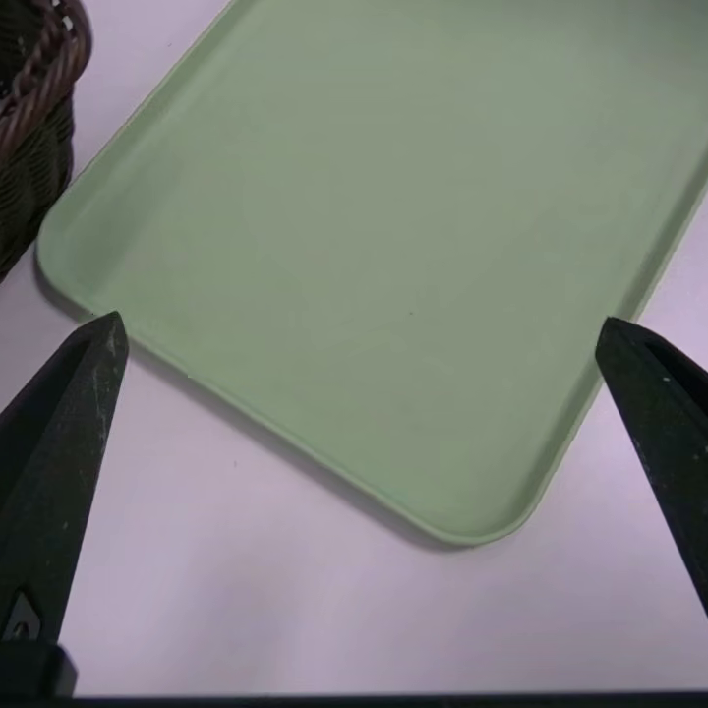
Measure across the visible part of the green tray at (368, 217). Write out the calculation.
Actual size ≈ 27.0 cm
Opposite edges: (197, 45), (650, 287)
Size in the image = √((650 - 197)² + (287 - 45)²) = 514 px
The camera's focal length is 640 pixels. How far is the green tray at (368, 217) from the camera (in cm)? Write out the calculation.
Depth = focal length × actual size / size in the image = 640 × 27.0 / 514 = 33.6 cm
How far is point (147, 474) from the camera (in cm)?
28.9
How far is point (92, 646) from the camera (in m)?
0.27
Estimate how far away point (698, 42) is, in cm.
34.4
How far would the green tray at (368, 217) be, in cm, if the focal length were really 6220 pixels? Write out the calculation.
Depth = focal length × actual size / size in the image = 6220 × 27.0 / 514 = 326.7 cm
